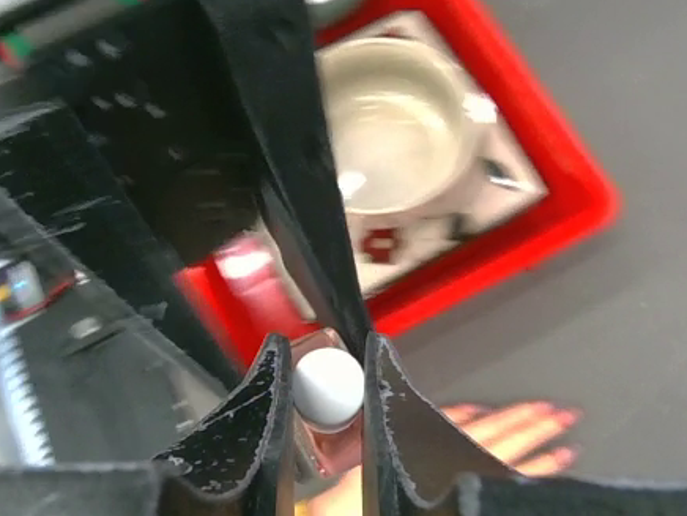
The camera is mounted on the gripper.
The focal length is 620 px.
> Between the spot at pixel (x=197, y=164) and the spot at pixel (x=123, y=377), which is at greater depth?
spot at pixel (x=123, y=377)
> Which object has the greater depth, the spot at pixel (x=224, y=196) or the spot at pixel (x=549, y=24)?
spot at pixel (x=549, y=24)
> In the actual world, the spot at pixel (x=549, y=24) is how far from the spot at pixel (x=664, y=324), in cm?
28.3
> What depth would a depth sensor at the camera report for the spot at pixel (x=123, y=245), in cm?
14.0
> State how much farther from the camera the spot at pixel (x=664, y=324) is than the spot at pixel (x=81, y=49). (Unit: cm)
33.5
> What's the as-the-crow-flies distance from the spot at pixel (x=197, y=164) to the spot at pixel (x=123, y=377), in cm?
37.6
